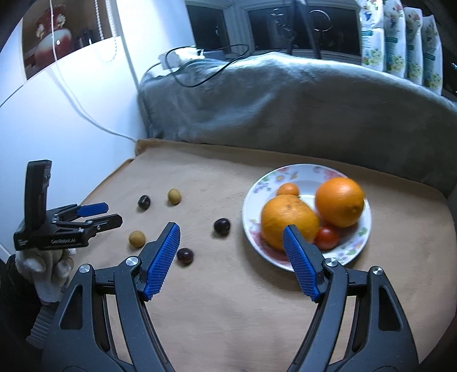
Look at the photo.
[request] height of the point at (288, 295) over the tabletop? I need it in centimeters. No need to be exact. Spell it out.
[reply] zero centimetres
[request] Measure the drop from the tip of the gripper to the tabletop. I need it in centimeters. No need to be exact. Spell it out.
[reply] ten centimetres
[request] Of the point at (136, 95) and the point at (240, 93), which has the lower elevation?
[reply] the point at (240, 93)
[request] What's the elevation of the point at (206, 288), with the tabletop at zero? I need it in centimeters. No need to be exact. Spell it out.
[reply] zero centimetres
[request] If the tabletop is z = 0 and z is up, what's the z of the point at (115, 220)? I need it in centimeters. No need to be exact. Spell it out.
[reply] eight centimetres
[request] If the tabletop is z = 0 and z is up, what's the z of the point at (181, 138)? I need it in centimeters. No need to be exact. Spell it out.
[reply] three centimetres
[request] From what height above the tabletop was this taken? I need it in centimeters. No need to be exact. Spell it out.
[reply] twenty-one centimetres
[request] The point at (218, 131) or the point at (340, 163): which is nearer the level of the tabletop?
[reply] the point at (340, 163)
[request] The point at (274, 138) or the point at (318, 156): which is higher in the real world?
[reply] the point at (274, 138)
